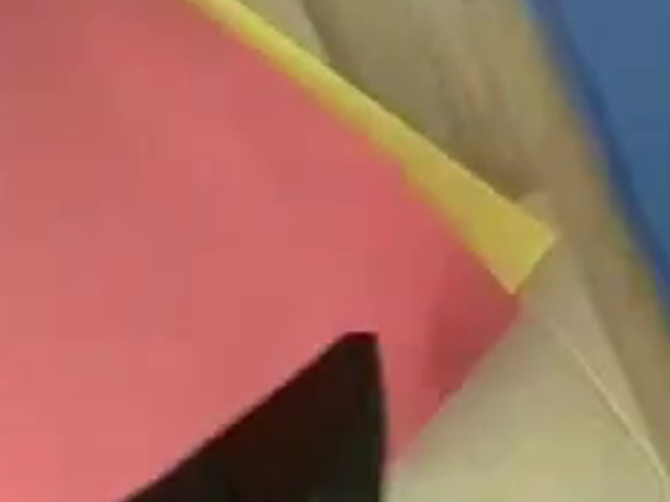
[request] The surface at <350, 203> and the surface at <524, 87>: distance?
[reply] 28 mm
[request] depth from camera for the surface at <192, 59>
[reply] 133 mm
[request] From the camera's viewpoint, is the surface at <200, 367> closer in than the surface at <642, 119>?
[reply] No
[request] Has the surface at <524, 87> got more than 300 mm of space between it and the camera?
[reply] No
